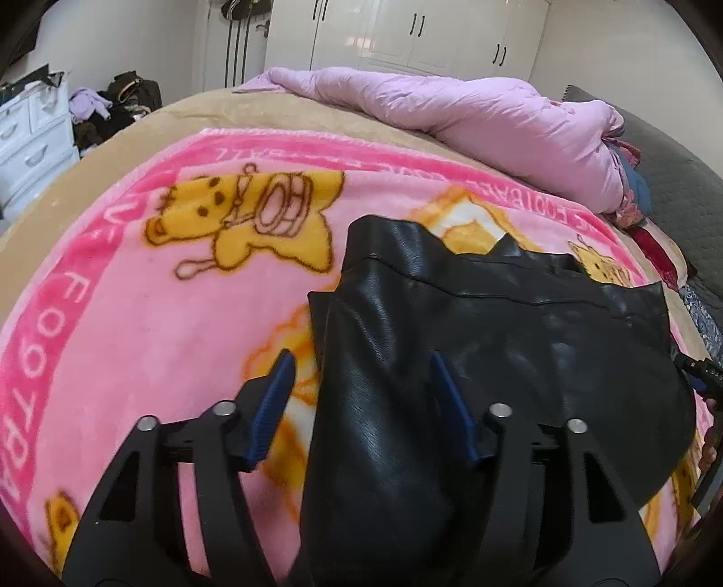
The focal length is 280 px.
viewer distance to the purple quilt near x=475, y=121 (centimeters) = 59
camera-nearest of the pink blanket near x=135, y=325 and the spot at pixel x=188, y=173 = pink blanket near x=135, y=325
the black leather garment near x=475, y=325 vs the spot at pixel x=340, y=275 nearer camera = black leather garment near x=475, y=325
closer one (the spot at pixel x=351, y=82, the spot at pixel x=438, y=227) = spot at pixel x=438, y=227
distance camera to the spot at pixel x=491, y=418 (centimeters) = 7
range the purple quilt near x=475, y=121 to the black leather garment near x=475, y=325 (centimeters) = 67
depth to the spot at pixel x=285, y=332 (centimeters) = 19
